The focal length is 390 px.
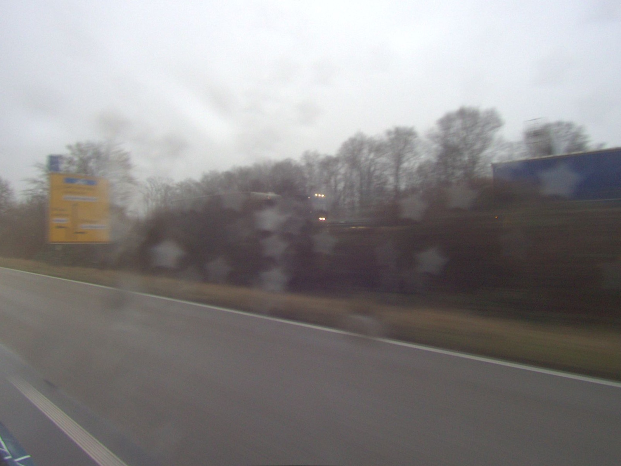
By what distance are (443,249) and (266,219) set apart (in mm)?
6549

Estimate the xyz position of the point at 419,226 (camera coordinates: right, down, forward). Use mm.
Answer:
(3139, -185, 11312)

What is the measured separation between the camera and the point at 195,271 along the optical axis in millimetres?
17275

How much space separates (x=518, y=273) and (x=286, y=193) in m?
9.40

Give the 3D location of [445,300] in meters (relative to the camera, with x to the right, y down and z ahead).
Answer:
(3.34, 1.62, 9.74)

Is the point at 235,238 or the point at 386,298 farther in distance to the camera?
the point at 235,238

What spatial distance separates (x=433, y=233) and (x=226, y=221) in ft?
27.8

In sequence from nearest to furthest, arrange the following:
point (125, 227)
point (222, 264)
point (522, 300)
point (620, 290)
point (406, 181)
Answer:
point (620, 290), point (522, 300), point (406, 181), point (222, 264), point (125, 227)

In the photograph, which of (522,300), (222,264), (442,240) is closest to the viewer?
(522,300)

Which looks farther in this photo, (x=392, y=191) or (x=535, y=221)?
(x=392, y=191)

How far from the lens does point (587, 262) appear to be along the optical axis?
820 centimetres

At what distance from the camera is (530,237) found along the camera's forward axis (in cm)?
945

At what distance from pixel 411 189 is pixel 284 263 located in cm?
551

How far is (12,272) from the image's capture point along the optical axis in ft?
59.3

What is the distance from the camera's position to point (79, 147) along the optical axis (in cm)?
3565

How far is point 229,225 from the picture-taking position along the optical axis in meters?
16.7

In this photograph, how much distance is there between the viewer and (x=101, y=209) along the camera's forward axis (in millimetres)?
22319

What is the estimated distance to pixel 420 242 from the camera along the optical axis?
1113 cm

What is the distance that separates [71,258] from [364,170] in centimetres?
2022

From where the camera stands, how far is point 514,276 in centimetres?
999

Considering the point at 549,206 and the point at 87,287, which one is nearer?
the point at 549,206

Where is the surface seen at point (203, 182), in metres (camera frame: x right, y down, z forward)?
(-5.05, -2.31, 18.12)

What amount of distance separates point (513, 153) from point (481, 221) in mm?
14628
